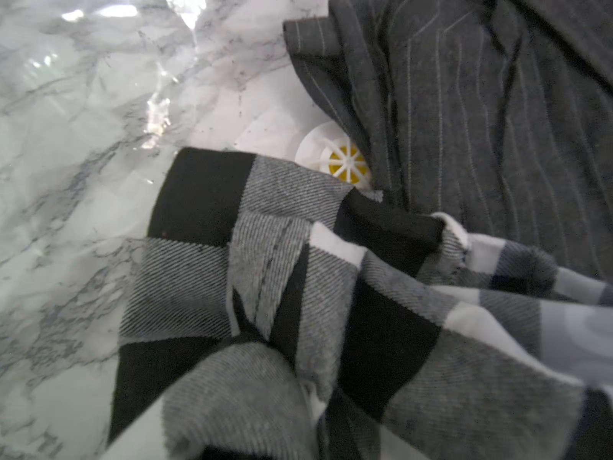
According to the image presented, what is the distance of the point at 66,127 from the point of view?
139 millimetres

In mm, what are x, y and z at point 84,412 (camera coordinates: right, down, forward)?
(-105, 81, 118)

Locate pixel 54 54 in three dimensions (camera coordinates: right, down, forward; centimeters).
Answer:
(-14.4, -9.4, 14.5)

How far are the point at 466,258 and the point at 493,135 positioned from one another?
0.09 meters

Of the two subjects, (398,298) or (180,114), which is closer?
(398,298)

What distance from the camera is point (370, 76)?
13.1 centimetres

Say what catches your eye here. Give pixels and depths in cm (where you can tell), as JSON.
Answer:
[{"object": "folded shirt", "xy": [277, 271]}, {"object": "dark grey striped shirt", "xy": [504, 139], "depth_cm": 13.5}, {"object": "round white valve", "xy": [318, 150], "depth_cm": 14.2}]

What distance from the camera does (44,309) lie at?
12.4 cm

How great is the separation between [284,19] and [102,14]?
10.7cm

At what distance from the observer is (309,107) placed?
0.15 metres

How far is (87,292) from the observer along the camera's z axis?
126 millimetres

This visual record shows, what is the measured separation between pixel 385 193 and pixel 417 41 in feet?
0.23

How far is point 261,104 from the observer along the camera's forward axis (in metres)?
0.15

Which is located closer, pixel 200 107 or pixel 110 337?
pixel 110 337

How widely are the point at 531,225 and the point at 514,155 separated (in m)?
0.04

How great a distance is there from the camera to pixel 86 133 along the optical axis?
13.9 cm

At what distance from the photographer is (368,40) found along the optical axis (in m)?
0.13
